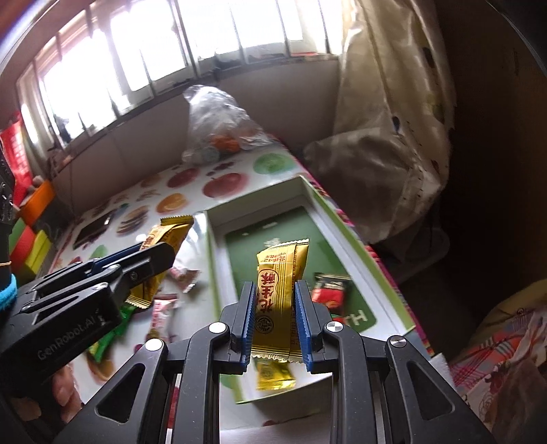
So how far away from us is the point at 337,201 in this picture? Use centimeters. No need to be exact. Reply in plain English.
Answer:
The point at 337,201 has a depth from the camera of 58 centimeters.
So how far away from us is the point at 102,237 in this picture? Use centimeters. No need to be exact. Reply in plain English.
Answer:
The point at 102,237 has a depth from the camera of 38 centimeters.
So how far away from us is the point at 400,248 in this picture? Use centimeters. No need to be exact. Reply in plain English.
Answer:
The point at 400,248 has a depth from the camera of 52 centimeters.
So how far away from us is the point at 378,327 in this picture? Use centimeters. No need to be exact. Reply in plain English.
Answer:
The point at 378,327 has a depth from the camera of 16 centimeters.
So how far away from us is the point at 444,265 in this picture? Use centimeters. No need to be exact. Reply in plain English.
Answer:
The point at 444,265 has a depth from the camera of 65 centimeters.
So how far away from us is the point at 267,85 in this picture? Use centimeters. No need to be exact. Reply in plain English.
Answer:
The point at 267,85 has a depth from the camera of 51 centimeters.
